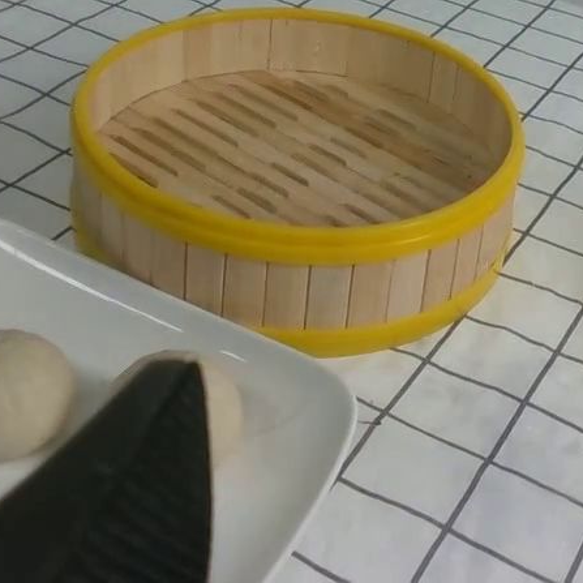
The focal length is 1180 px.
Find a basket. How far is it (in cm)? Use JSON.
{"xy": [301, 141], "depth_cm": 62.5}
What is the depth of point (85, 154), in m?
0.533
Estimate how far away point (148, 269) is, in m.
0.518
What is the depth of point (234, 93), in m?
0.660
